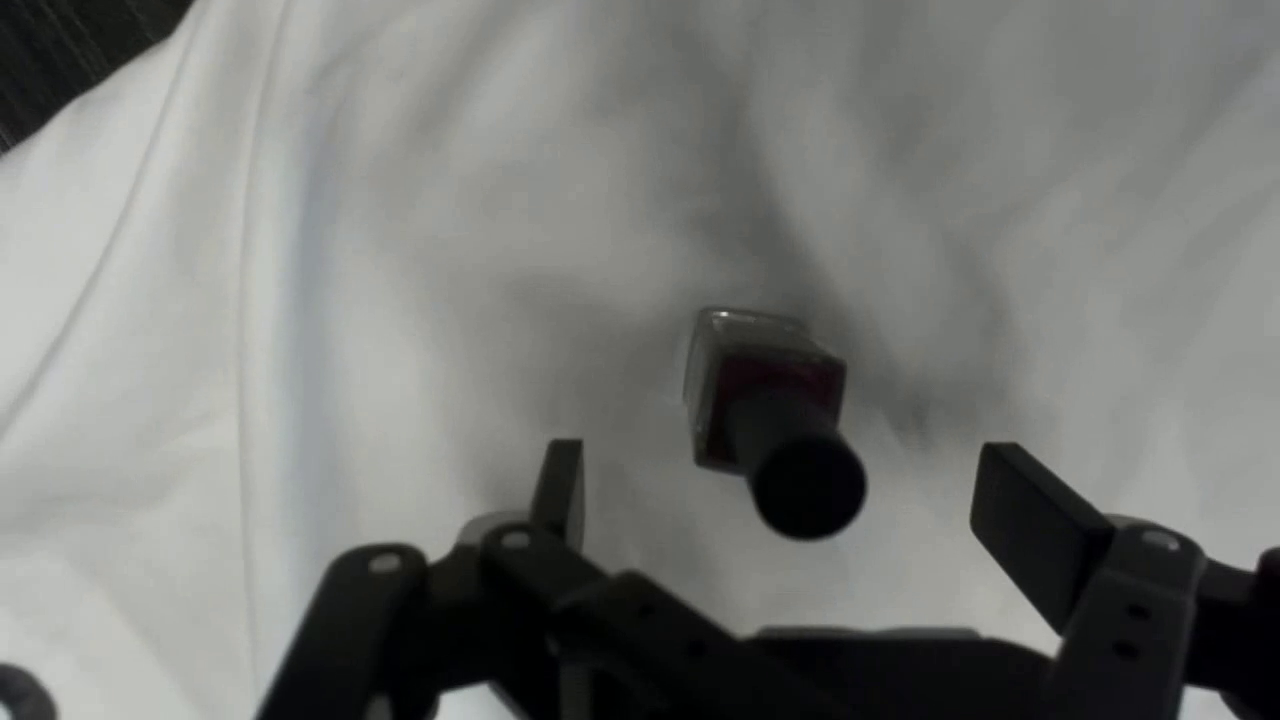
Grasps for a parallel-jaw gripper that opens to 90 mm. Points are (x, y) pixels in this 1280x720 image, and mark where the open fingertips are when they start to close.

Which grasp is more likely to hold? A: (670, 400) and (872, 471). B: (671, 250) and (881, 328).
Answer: A

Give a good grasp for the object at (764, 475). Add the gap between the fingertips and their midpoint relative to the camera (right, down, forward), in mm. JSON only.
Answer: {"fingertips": [[670, 469], [875, 369]], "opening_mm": 42, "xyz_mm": [24, 10, 136]}

